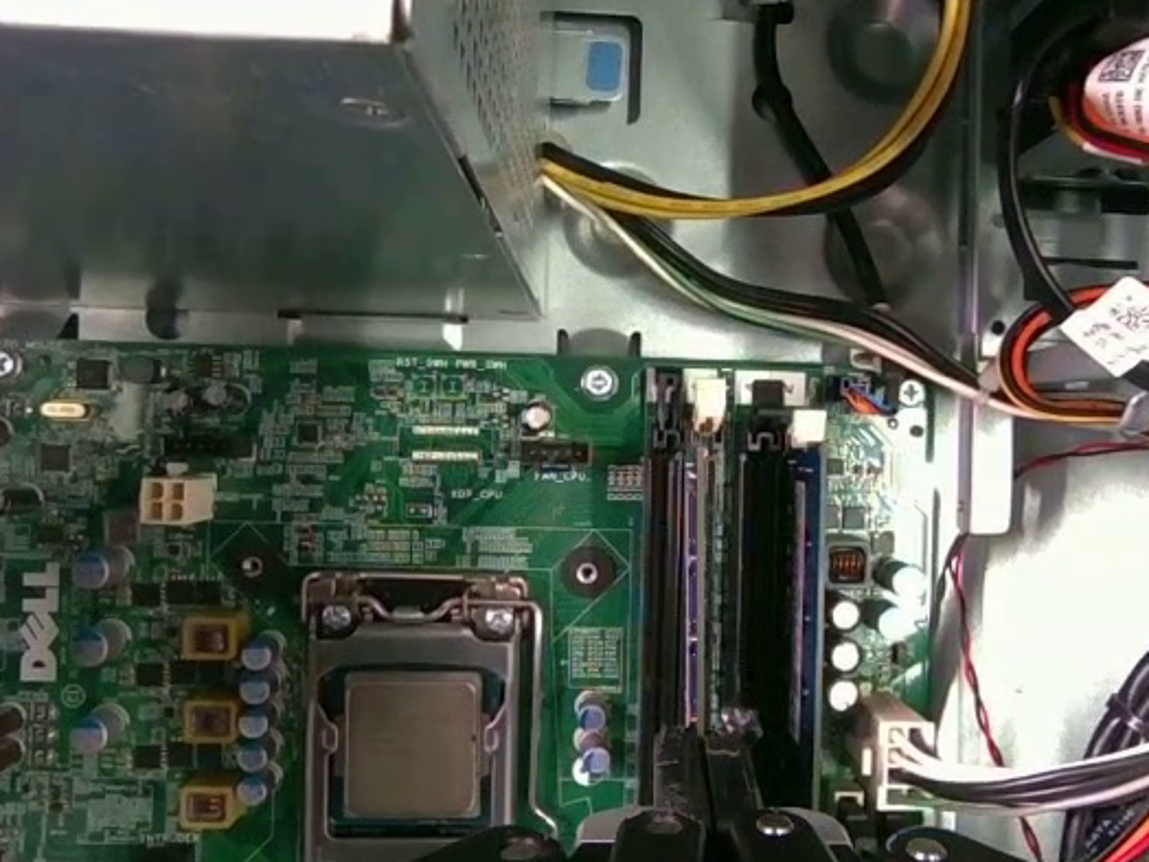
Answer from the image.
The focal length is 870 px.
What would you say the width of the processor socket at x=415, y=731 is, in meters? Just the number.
0.03
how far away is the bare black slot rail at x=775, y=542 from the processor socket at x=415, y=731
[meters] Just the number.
0.09
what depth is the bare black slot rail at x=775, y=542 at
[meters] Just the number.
0.19
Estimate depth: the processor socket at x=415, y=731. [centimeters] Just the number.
19
